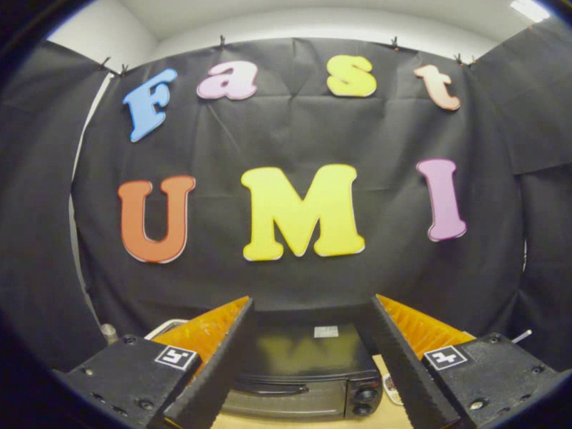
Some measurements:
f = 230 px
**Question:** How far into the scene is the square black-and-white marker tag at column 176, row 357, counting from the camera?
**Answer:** 6.4cm

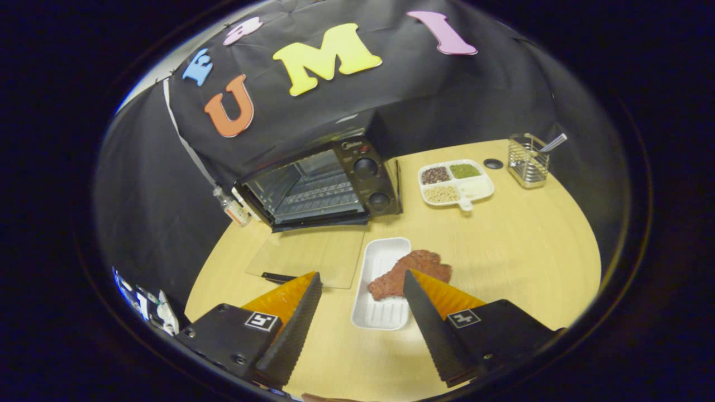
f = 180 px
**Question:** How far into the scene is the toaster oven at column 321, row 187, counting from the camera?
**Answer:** 46.0cm

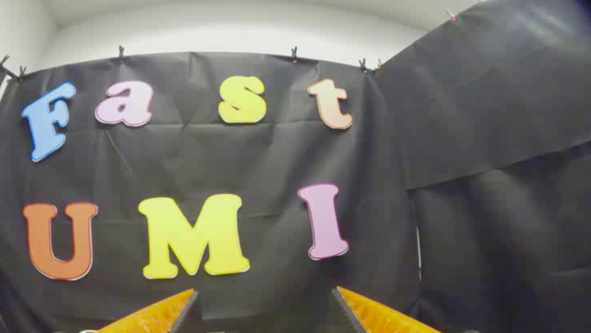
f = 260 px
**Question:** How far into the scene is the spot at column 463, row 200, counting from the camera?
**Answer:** 81.6cm

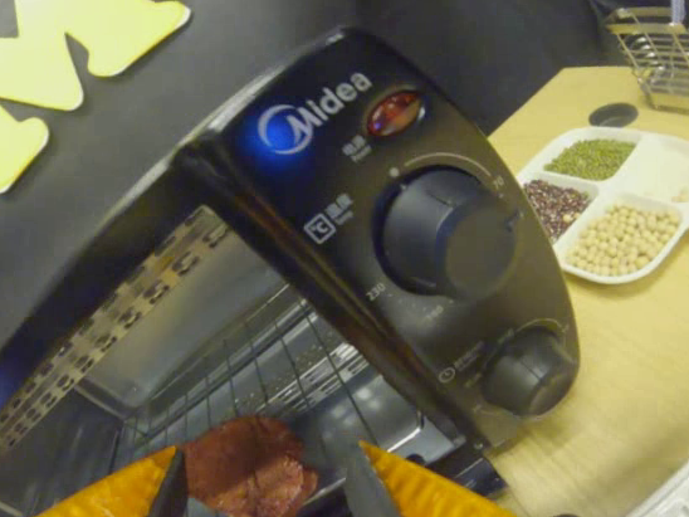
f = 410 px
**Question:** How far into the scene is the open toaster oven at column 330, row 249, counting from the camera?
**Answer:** 9.4cm

